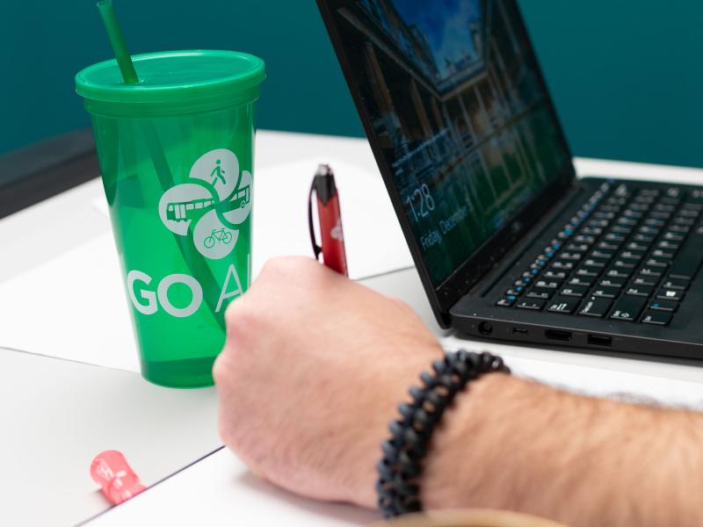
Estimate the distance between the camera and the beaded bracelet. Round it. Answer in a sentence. In this image, the depth of the beaded bracelet is roughly 59 centimetres.
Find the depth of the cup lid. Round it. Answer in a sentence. The distance from the camera to the cup lid is 70 centimetres.
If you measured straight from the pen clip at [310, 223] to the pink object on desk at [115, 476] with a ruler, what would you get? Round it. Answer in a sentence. The Euclidean distance from the pen clip at [310, 223] to the pink object on desk at [115, 476] measures 15 centimetres.
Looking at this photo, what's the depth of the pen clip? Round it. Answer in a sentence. The pen clip is at a depth of 67 centimetres.
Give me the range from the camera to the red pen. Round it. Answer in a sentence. In camera coordinates, the red pen has a depth of 65 centimetres.
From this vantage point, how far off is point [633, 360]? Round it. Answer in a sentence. Point [633, 360] lies at roughly 74 centimetres from the camera.
